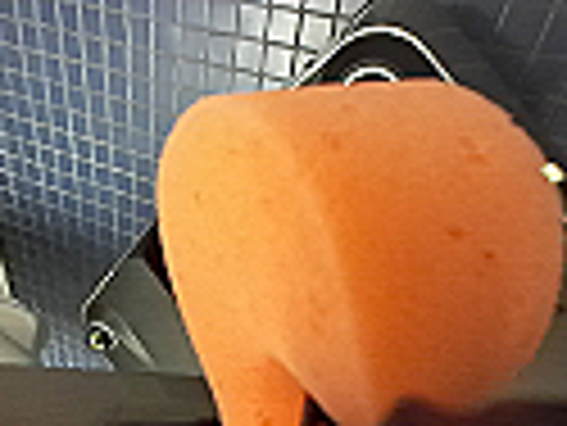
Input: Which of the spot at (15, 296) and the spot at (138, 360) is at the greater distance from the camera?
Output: the spot at (15, 296)
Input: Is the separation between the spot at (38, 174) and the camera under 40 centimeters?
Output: no
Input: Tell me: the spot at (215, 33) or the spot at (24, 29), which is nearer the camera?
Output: the spot at (215, 33)
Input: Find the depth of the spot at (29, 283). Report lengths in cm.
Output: 117.1 centimeters
